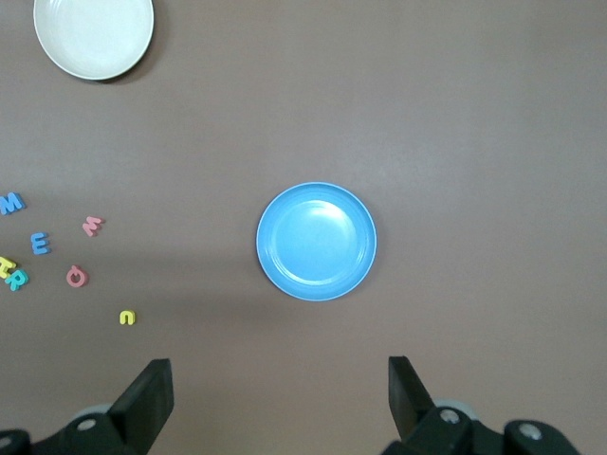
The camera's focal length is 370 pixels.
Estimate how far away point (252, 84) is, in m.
0.615
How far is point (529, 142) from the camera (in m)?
0.605
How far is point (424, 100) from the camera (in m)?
0.607
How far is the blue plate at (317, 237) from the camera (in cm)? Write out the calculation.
Actual span ≈ 19.6 cm
Edges: (257, 241), (376, 241)
Apparent span = 376 − 257 = 119 px
Depth = focal length × actual span / apparent span = 370 × 19.6 / 119 = 60.9 cm
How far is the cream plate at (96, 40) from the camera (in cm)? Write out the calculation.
Actual span ≈ 18.3 cm
Edges: (39, 39), (150, 39)
Apparent span = 150 − 39 = 111 px
Depth = focal length × actual span / apparent span = 370 × 18.3 / 111 = 61.0 cm
